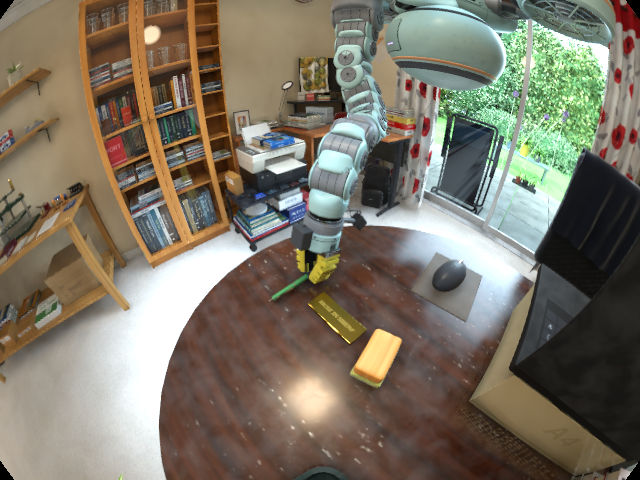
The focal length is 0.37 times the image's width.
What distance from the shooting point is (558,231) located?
52.4 centimetres

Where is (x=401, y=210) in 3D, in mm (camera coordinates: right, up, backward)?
(745, 270, -2044)

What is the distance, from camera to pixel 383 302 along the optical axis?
417mm

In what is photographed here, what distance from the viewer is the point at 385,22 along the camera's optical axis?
24.45 inches

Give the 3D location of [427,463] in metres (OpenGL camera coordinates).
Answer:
(0.146, -0.303, -0.189)

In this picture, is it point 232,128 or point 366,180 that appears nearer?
point 232,128

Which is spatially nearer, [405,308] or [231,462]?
[231,462]

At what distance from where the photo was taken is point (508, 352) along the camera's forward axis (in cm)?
24.4

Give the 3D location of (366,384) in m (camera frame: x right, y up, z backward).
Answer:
(0.069, -0.215, -0.299)

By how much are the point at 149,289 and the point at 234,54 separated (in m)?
1.868

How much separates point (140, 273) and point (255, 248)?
978 mm

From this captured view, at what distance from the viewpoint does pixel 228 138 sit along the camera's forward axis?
1.561 metres

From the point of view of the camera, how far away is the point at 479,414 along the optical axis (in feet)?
0.752

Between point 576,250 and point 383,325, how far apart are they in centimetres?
84.2

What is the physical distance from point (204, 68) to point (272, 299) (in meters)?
1.594

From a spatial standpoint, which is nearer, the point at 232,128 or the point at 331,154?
the point at 331,154

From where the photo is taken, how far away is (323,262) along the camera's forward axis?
0.403 meters

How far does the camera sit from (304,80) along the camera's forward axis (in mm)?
1752

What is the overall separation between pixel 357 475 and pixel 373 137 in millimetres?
514

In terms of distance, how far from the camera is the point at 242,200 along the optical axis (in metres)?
1.444

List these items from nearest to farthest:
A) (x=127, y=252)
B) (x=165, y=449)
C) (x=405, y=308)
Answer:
(x=165, y=449) < (x=405, y=308) < (x=127, y=252)

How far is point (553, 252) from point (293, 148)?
5.105 feet

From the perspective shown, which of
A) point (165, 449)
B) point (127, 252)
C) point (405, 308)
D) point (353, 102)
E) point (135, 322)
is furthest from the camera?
point (127, 252)
